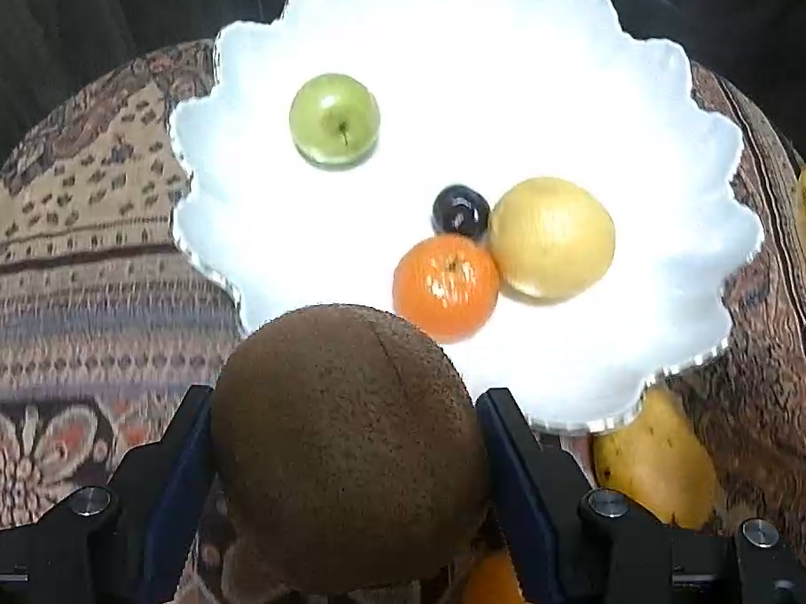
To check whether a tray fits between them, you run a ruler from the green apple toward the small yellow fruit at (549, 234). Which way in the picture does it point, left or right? right
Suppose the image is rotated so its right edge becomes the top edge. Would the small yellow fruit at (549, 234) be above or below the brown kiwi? above
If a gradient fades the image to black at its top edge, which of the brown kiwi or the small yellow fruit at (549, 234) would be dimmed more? the small yellow fruit
